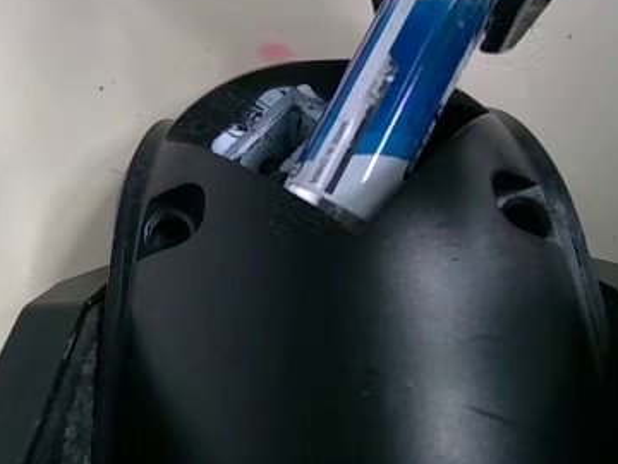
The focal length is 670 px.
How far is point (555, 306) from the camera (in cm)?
7.7
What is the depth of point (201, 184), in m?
0.086
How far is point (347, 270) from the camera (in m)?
0.076
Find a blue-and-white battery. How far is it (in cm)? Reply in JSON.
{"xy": [393, 91], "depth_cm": 8.0}
